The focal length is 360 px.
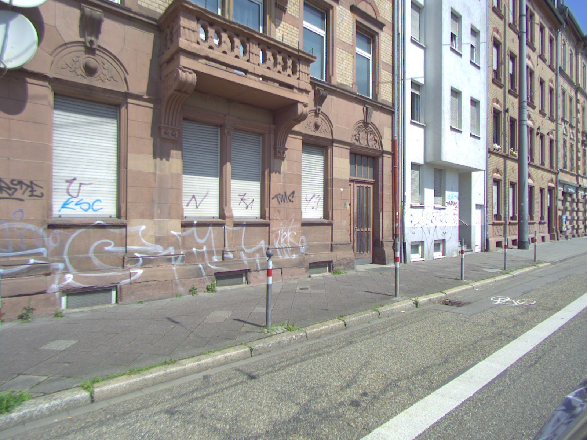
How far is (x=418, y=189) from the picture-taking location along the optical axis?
1302 cm

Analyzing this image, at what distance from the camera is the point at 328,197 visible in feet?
32.4

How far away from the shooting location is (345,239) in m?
10.1

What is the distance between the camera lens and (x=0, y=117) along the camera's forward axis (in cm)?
506

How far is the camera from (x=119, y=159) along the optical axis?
630cm

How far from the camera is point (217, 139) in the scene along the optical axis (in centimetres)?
771

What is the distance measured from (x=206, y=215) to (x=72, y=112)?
116 inches

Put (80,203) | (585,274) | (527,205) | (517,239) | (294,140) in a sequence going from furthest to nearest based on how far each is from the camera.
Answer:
1. (527,205)
2. (517,239)
3. (585,274)
4. (294,140)
5. (80,203)

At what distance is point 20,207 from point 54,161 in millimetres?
885

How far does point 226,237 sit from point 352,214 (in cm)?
461

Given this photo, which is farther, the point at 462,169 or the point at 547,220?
the point at 547,220

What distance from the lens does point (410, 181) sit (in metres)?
12.4

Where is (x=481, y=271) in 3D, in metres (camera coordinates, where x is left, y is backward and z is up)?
(-5.37, -10.54, -1.40)

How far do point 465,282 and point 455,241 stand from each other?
249 inches

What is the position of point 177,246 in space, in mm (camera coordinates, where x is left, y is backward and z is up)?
(2194, -6852, -477)

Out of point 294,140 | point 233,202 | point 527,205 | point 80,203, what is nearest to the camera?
point 80,203

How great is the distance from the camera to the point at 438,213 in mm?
13704

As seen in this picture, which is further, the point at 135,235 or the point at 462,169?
the point at 462,169

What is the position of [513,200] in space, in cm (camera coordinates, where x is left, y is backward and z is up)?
(-1173, -1964, 99)

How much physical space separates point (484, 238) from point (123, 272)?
622 inches

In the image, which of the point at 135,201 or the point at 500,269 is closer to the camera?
the point at 135,201

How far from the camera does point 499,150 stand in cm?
1755

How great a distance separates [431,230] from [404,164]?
9.42ft
